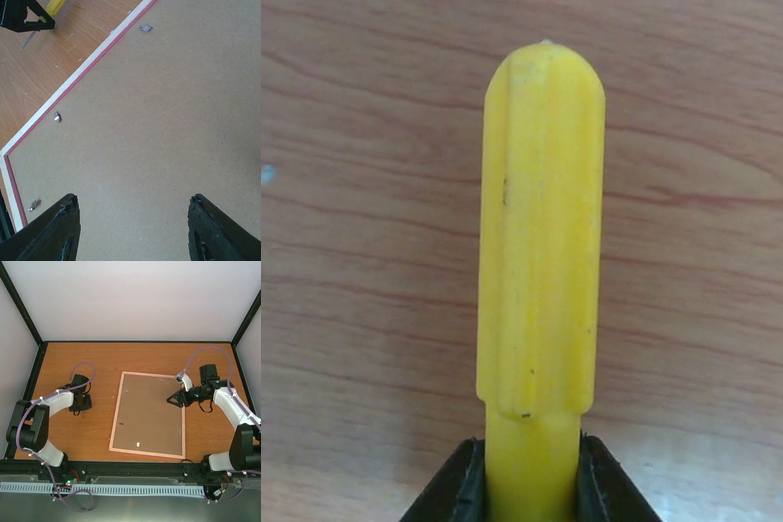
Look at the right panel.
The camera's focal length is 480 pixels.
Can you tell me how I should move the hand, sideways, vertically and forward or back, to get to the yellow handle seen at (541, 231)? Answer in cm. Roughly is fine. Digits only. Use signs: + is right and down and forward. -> 0, -5, 0
